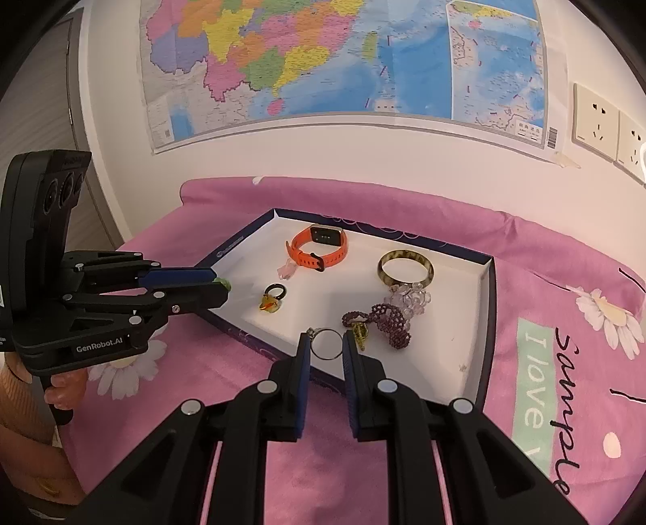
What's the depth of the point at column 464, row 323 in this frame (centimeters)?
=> 20 cm
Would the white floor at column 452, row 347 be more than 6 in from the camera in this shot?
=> Yes
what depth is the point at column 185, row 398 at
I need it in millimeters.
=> 169 mm
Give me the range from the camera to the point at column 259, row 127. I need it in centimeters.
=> 38 cm
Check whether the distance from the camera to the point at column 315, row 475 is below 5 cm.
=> No
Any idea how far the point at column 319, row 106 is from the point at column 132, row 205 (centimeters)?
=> 108 cm
